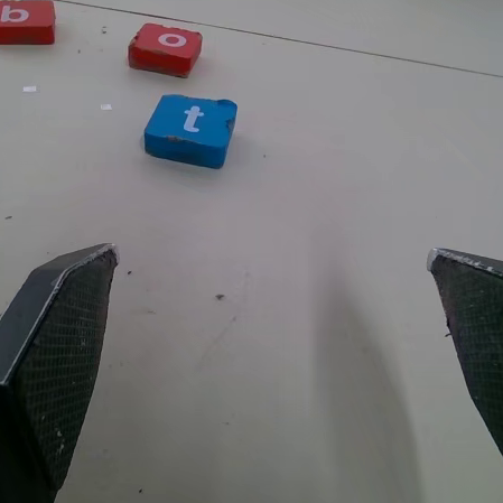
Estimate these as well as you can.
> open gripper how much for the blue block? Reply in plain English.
I'd estimate 1.2 inches.
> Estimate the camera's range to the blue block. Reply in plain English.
6.3 inches from the camera.
